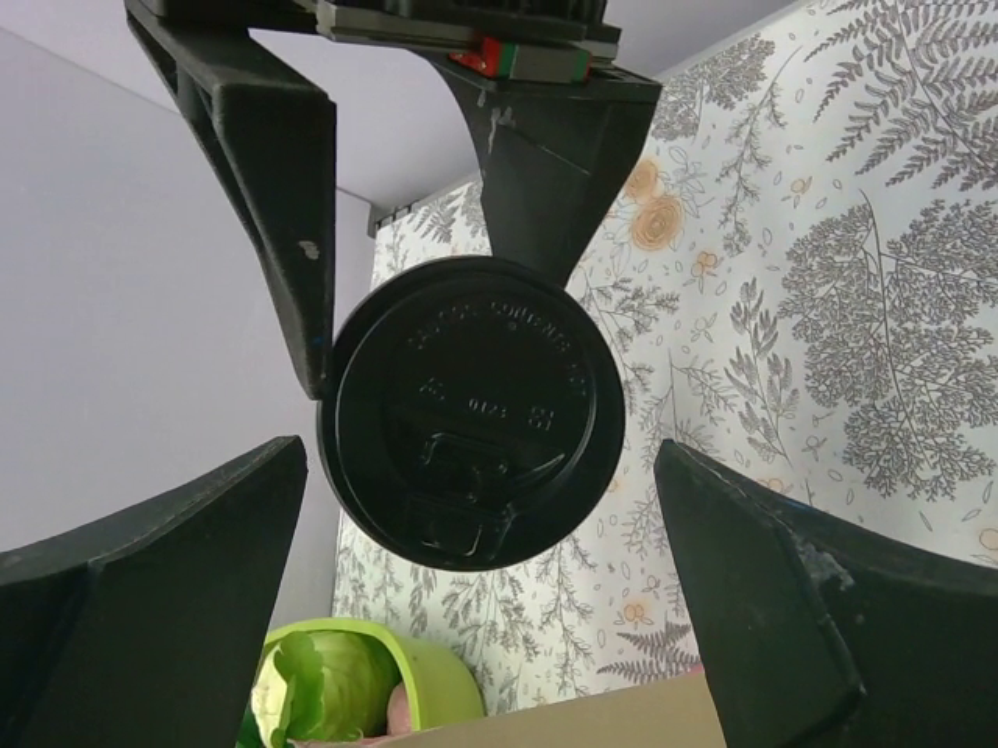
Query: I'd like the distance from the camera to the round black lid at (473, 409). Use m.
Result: 0.165 m
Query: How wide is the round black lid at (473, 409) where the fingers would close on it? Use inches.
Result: 3.2 in
